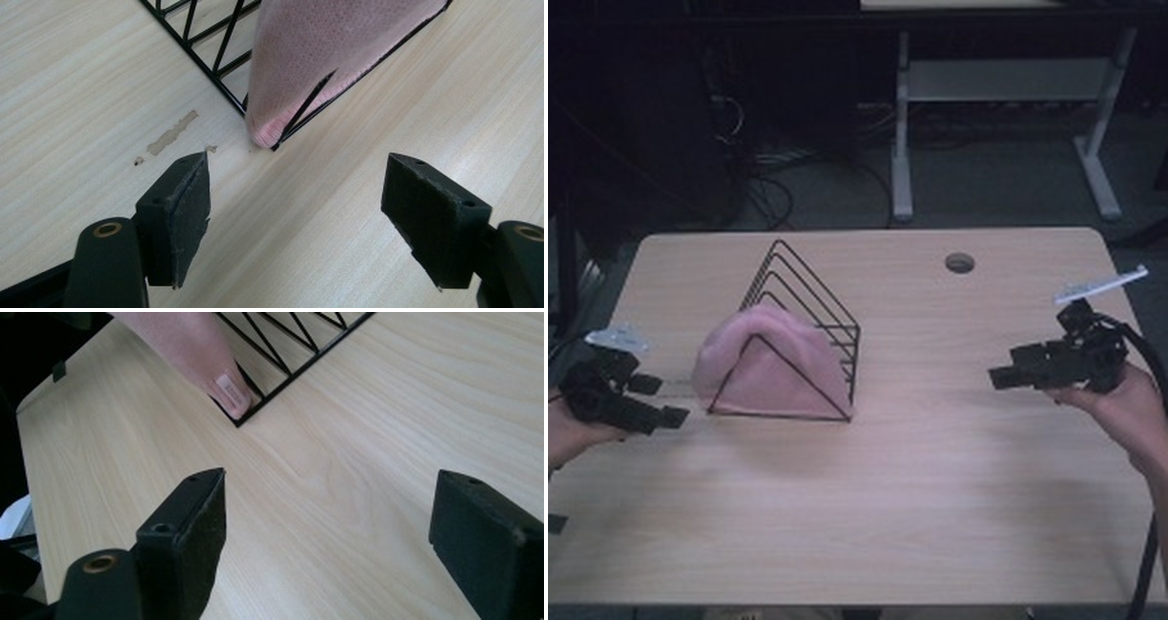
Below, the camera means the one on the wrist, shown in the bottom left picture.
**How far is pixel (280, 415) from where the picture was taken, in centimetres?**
Around 29.2 centimetres

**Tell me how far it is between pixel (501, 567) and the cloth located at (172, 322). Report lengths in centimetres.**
Around 23.8 centimetres

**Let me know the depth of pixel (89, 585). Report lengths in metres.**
Around 0.063 metres

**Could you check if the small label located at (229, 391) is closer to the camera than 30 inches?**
Yes

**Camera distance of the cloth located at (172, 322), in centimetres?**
Around 24.0 centimetres

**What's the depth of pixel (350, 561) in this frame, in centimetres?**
Around 20.9 centimetres

